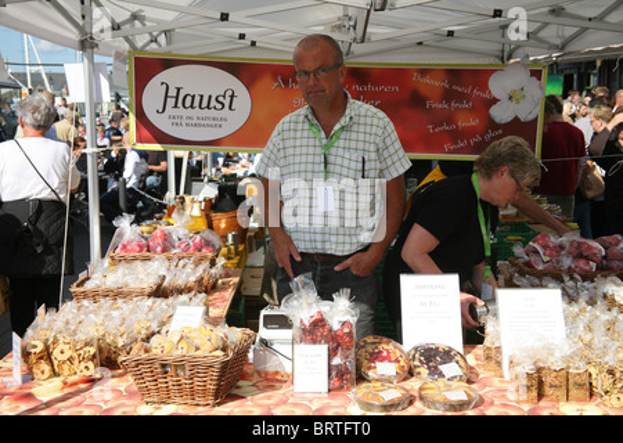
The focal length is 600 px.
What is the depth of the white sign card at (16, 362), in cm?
191.6
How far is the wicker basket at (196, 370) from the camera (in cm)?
175.9
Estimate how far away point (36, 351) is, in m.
1.981
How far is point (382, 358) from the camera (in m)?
1.979
